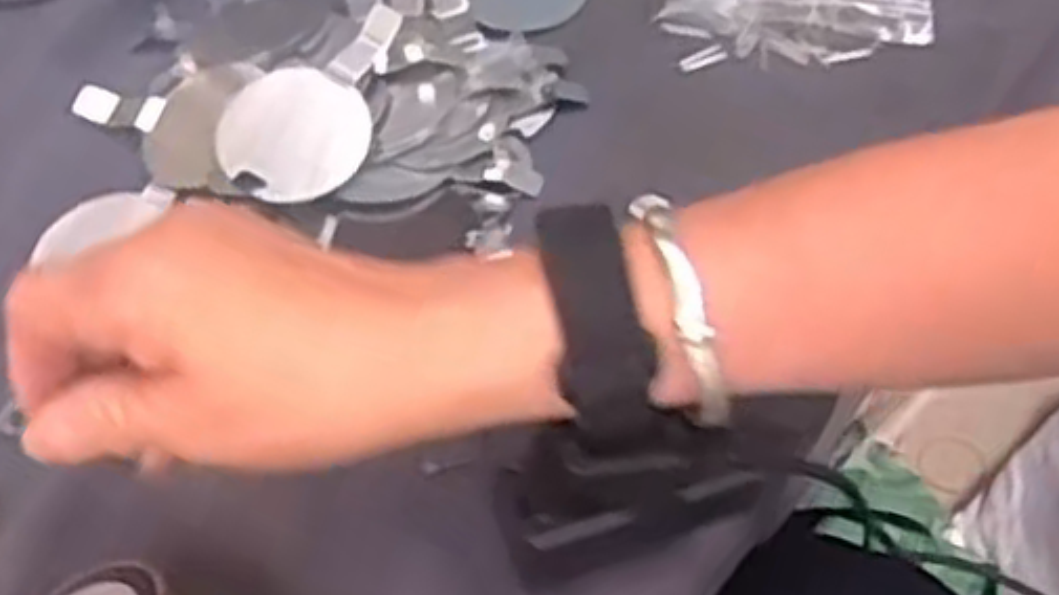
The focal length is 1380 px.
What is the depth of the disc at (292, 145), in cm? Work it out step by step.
Edge pixels: (214, 136), (373, 136)
Real size ≈ 5.8 cm
Apparent size = 373 - 214 = 159 px
Depth = focal length * real size / apparent size = 1380 * 5.8 / 159 = 50.3 cm
